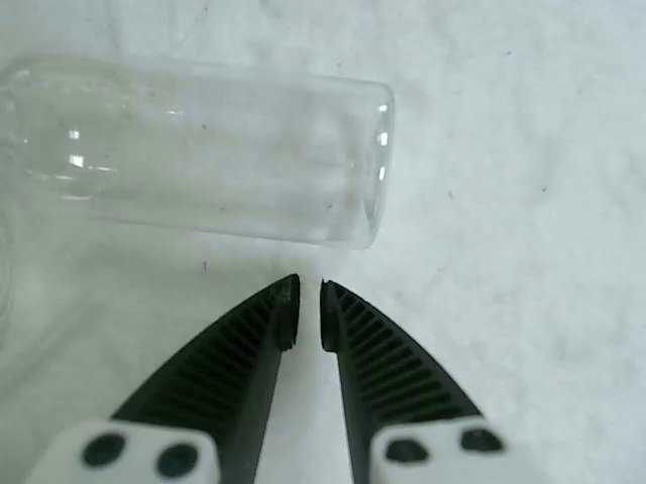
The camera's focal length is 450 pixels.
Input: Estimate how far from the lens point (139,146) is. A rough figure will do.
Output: Roughly 14 cm.
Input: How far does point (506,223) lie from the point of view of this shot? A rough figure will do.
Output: Roughly 14 cm.
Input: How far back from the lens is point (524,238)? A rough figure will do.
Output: Roughly 14 cm.
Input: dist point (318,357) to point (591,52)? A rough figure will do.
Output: Roughly 13 cm.
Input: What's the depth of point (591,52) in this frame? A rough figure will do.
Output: Roughly 15 cm.
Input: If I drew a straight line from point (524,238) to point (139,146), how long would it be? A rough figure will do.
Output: Roughly 12 cm.
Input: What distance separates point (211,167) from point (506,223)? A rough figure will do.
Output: Roughly 9 cm.
